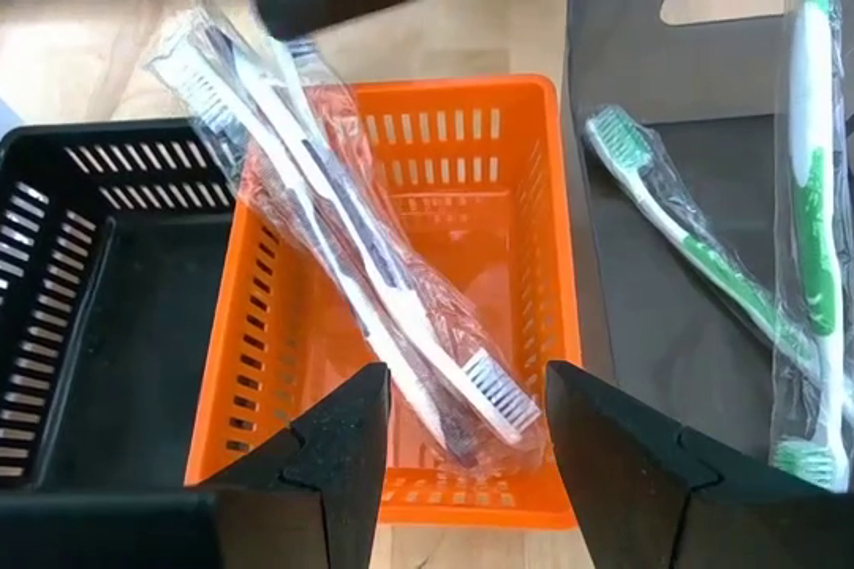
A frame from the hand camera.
In the tool frame, what's the up-or-down component of the offset to the orange basket at <530, 237> from the tool axis?
You need 0.7 cm up.
Tell me which way, left or right, the TCP should go for the orange basket at <530, 237>.
My answer: right.
tcp to the orange basket at <530, 237> along the approach axis, how far
Around 9.3 cm forward.
